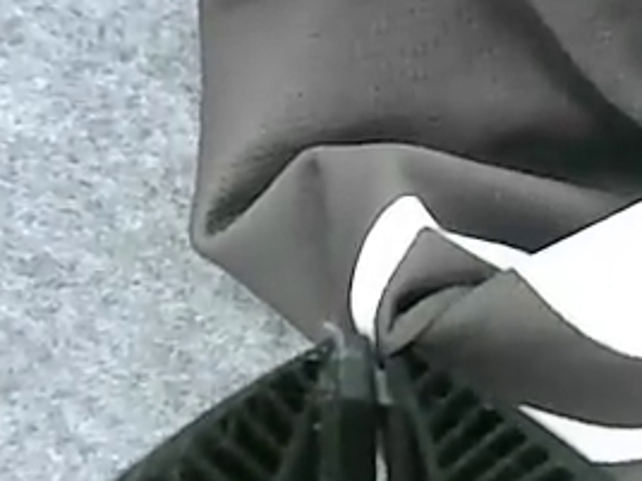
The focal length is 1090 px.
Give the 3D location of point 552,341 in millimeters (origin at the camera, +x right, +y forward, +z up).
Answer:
(29, 135, -13)

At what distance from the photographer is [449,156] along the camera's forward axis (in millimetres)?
148

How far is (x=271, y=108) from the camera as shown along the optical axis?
15.4 centimetres

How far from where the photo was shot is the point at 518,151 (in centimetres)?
15.6

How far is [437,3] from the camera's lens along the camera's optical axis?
0.490ft

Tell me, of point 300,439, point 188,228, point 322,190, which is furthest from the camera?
point 188,228

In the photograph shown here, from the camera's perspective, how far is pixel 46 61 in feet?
0.543

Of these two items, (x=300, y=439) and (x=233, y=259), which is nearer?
(x=300, y=439)

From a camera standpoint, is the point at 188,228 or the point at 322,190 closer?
the point at 322,190

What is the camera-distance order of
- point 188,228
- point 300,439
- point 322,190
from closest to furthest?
point 300,439
point 322,190
point 188,228

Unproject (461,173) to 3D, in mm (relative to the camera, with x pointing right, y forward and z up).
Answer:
(19, 146, 9)

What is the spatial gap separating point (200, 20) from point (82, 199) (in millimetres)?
35

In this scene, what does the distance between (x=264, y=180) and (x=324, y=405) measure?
49 mm

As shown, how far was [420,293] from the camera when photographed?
137mm

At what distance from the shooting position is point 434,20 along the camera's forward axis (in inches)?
5.91

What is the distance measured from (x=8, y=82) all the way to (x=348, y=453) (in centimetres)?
8.4

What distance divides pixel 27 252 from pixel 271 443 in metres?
0.081

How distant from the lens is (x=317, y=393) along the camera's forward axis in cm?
11.7

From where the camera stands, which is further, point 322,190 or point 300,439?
point 322,190

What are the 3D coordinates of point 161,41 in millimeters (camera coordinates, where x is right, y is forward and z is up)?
(-24, 163, 30)

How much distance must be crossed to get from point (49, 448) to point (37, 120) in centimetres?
5.7

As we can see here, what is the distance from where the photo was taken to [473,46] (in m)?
0.151

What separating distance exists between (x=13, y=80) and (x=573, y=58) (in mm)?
83
